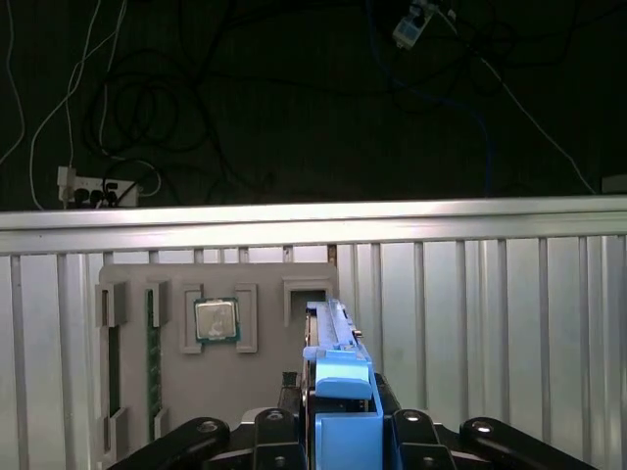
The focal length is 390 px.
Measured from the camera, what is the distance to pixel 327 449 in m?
0.11

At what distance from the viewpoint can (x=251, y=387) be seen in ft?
1.11

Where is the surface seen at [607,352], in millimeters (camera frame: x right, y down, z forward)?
(284, 109, 370)

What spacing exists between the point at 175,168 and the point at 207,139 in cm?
13.0

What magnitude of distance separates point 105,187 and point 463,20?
3.986 feet

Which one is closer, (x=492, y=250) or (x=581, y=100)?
(x=492, y=250)

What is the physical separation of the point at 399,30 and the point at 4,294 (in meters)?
1.23

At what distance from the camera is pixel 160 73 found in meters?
1.17

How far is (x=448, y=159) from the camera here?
4.006ft

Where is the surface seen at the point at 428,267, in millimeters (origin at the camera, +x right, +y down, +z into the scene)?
(107, 26, 359)

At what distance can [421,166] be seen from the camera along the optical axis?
47.88 inches

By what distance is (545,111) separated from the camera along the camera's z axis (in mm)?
1235

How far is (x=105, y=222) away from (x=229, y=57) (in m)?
1.00

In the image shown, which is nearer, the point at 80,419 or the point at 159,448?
the point at 159,448

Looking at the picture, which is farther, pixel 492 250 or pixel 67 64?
pixel 67 64

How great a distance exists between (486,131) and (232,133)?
79.8 cm

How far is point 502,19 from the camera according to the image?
121.3 cm

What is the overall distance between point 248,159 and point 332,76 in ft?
1.20

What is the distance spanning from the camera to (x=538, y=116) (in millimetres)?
1234

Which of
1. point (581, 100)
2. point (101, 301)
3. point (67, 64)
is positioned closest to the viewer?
point (101, 301)

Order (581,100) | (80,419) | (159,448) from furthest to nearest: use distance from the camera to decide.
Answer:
(581,100) > (80,419) > (159,448)

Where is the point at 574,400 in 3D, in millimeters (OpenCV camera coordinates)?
(251, 155, 368)

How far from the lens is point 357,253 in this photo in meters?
0.35
